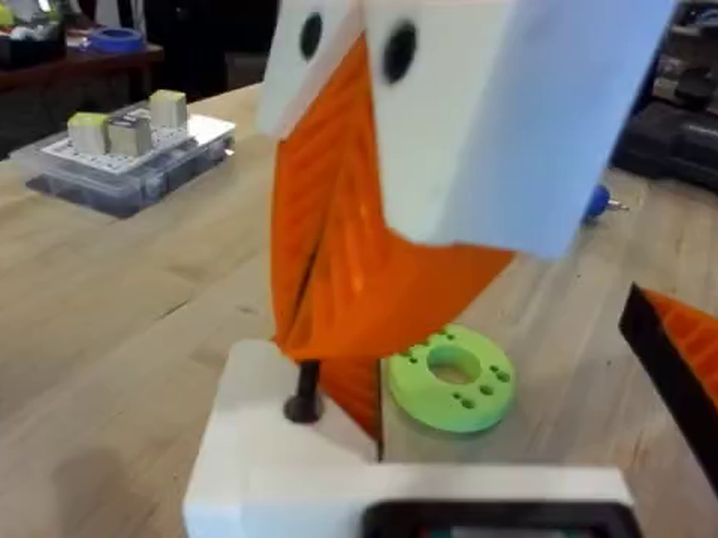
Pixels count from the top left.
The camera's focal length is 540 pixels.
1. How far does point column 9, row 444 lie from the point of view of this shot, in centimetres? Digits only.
31.9
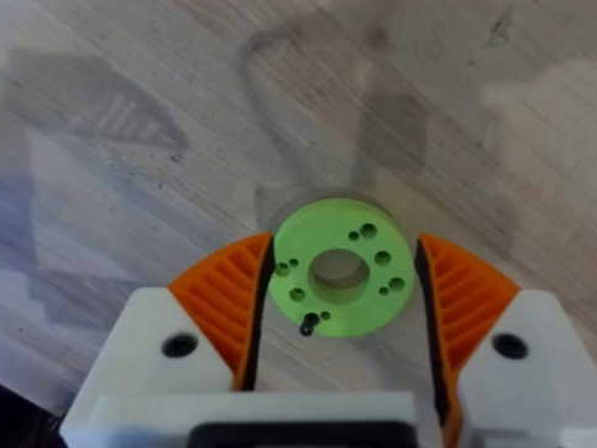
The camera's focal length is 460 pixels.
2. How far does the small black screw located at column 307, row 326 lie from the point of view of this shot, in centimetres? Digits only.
28.0
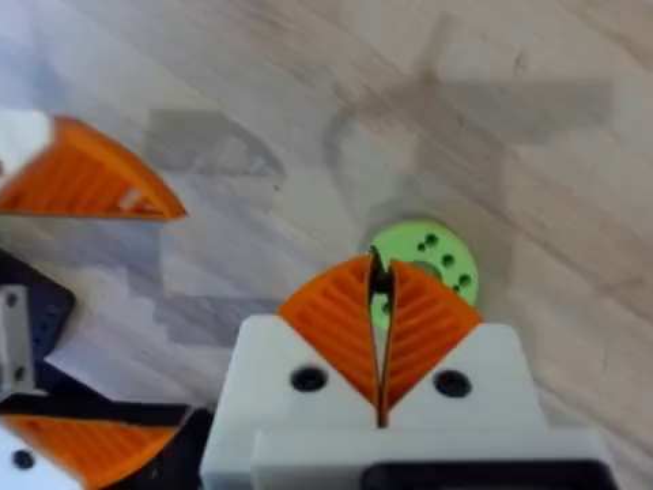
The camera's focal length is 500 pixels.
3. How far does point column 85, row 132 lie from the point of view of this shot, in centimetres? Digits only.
21.0
